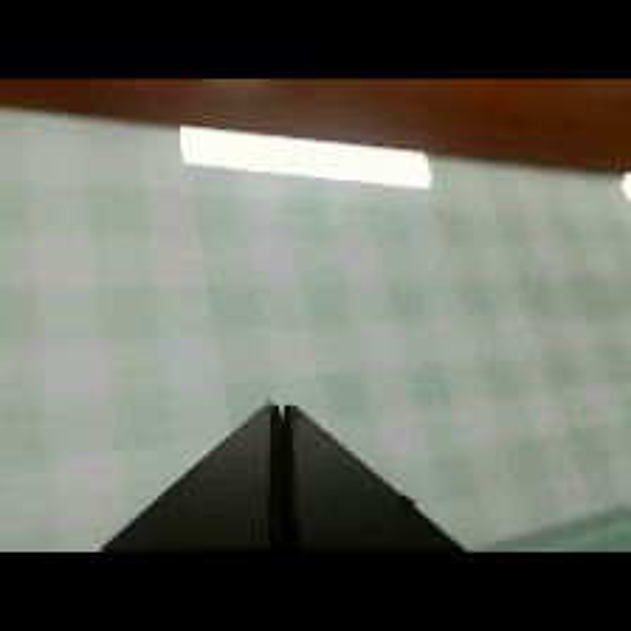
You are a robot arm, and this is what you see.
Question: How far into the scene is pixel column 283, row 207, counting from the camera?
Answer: ~53.9 cm.

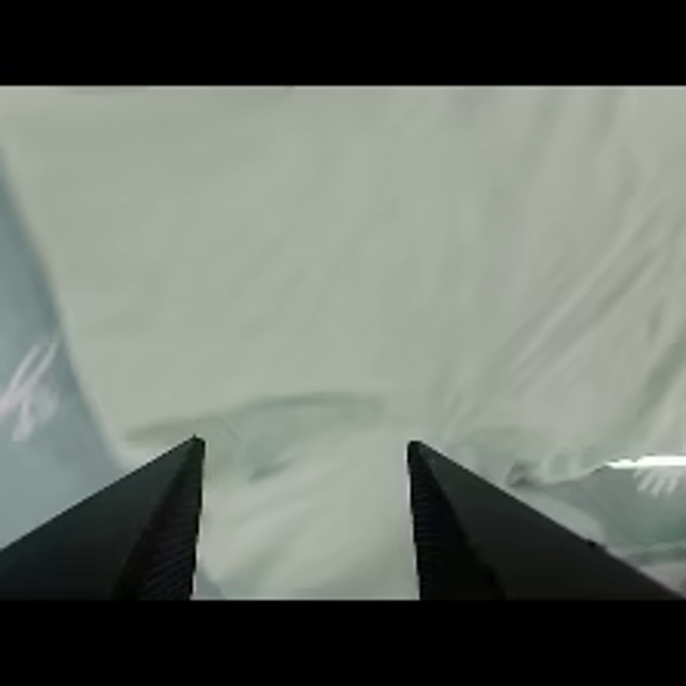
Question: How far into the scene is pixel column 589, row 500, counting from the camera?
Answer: ~49.4 cm.

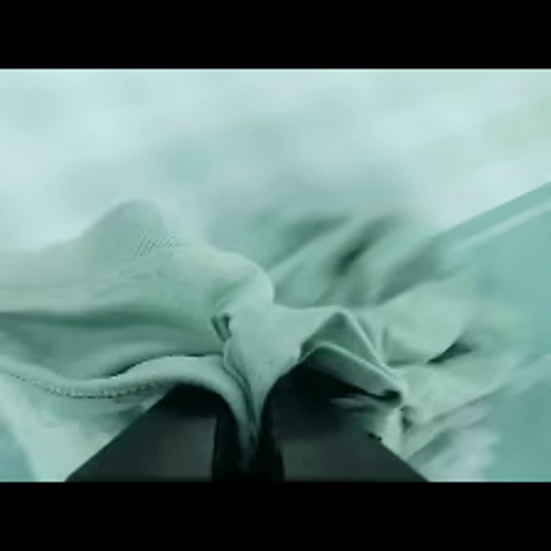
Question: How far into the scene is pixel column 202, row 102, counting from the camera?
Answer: ~51.3 cm.

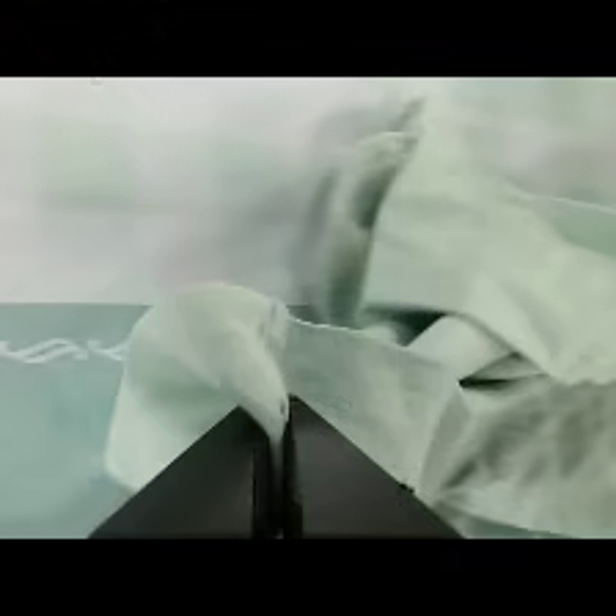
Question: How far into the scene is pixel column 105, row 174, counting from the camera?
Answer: ~27.8 cm.

